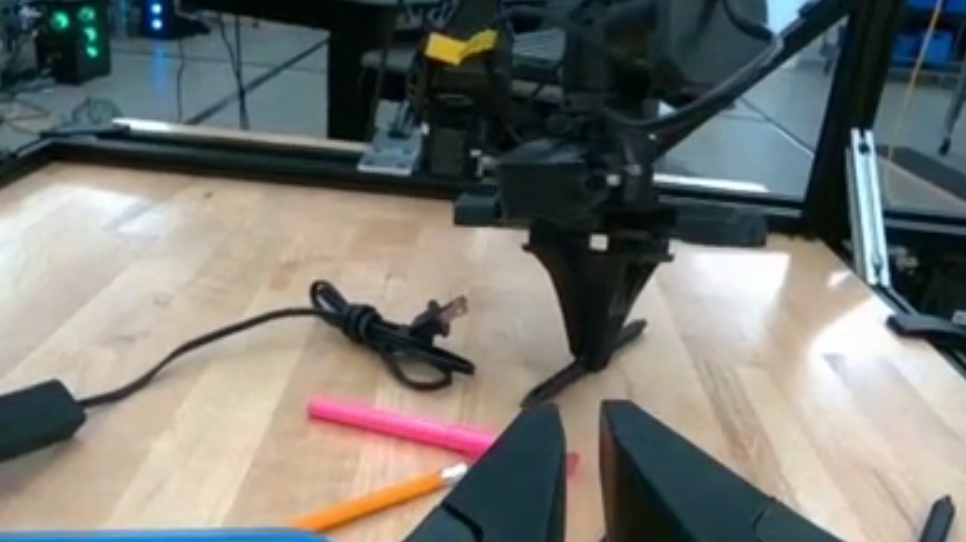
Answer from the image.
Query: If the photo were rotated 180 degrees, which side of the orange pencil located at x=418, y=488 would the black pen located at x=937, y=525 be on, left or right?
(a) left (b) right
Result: a
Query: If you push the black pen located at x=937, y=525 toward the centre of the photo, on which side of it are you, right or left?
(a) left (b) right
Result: b
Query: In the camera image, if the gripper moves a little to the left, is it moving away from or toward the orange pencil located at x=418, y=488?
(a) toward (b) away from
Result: a
